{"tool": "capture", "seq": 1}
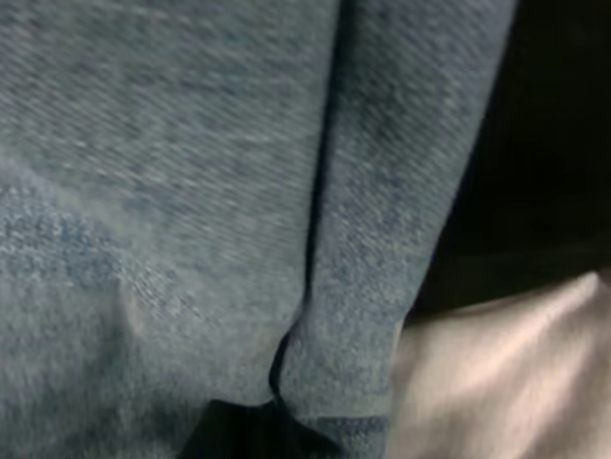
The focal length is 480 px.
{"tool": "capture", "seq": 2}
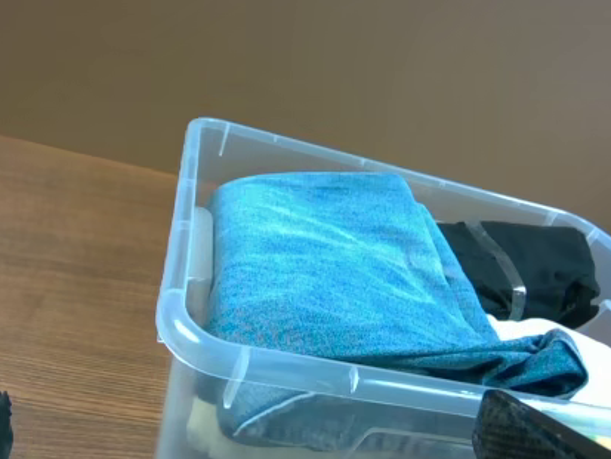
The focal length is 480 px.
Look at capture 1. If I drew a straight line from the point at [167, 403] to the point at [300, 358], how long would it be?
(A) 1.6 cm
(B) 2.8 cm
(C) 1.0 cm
B
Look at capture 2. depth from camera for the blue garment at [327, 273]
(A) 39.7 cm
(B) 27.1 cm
B
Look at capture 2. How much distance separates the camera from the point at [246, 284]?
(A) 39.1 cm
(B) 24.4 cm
B
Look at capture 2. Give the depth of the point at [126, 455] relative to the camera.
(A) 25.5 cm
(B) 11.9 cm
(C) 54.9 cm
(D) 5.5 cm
A
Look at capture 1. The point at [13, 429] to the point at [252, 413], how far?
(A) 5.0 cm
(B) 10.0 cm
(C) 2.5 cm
A
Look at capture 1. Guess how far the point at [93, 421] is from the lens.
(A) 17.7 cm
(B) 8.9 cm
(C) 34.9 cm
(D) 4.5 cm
B
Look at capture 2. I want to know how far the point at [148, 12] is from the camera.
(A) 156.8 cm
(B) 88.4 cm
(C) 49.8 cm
C
